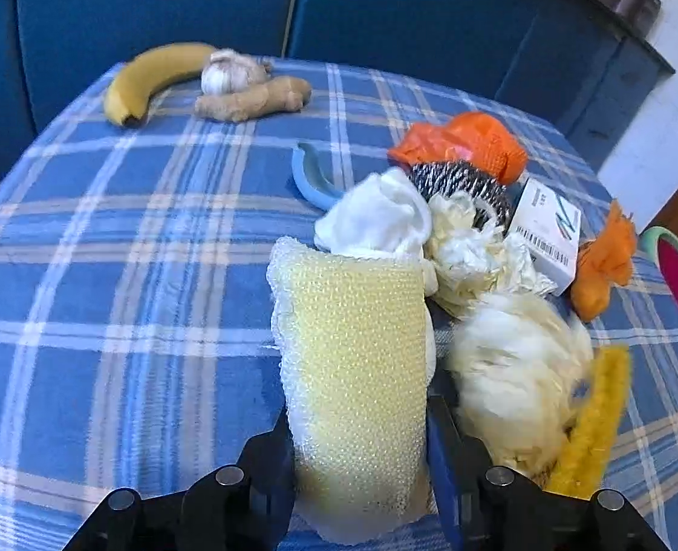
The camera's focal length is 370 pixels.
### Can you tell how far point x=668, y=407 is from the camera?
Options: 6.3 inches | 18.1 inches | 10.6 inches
6.3 inches

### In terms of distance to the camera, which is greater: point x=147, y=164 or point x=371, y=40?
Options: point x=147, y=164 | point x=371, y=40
point x=371, y=40

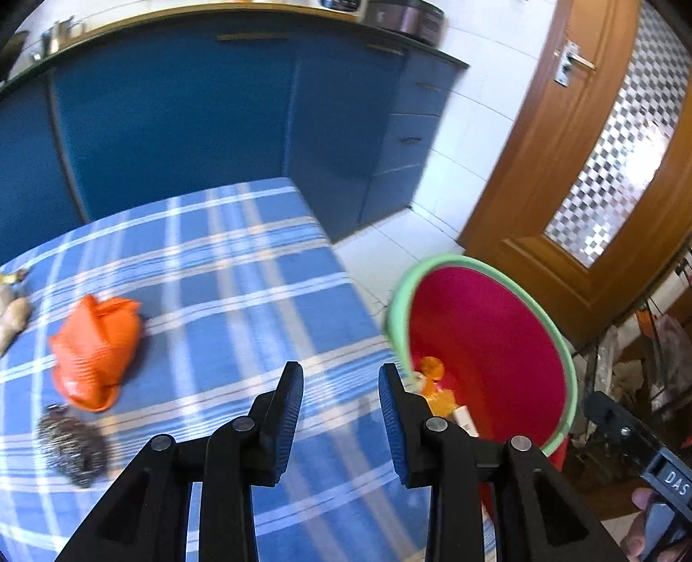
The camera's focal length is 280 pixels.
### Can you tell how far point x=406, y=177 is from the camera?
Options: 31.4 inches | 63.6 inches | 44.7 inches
44.7 inches

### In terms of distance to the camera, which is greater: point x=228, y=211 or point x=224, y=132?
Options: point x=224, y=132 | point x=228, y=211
point x=224, y=132

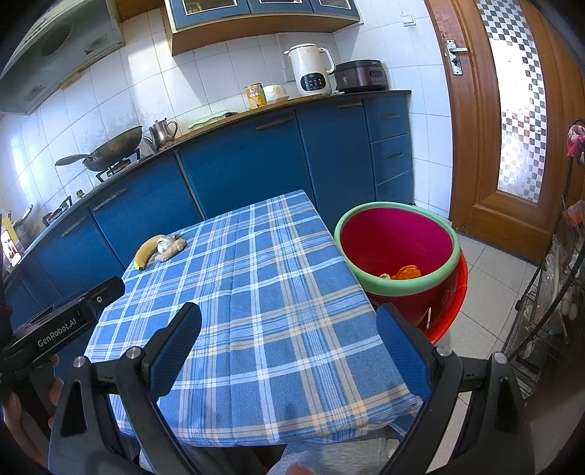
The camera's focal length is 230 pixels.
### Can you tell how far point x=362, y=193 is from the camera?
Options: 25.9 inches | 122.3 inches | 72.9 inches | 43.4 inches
43.4 inches

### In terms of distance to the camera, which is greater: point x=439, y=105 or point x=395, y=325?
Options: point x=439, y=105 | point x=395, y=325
point x=439, y=105

